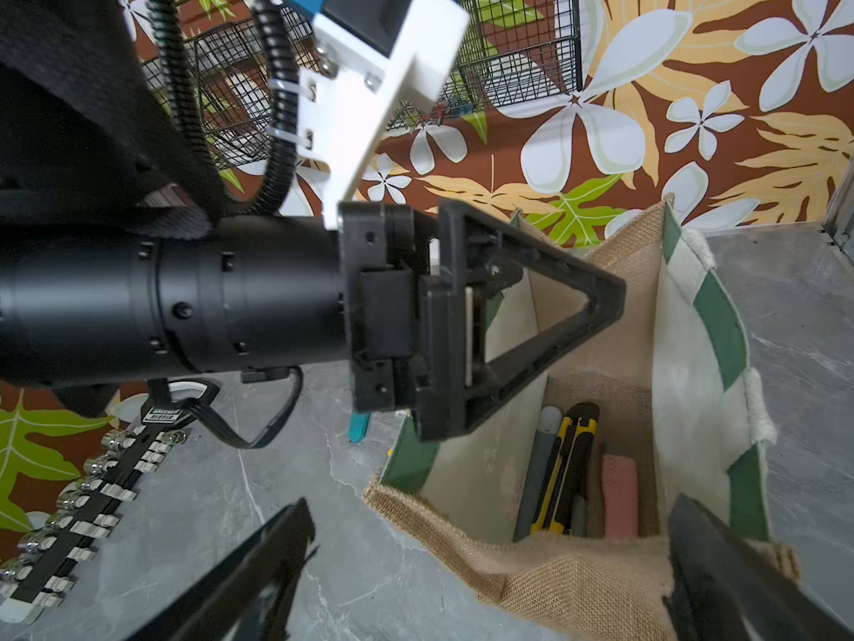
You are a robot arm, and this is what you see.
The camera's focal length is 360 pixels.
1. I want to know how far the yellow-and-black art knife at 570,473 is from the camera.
36.3 cm
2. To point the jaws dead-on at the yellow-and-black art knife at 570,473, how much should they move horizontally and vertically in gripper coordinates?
8.8 cm to the right, 20.3 cm down
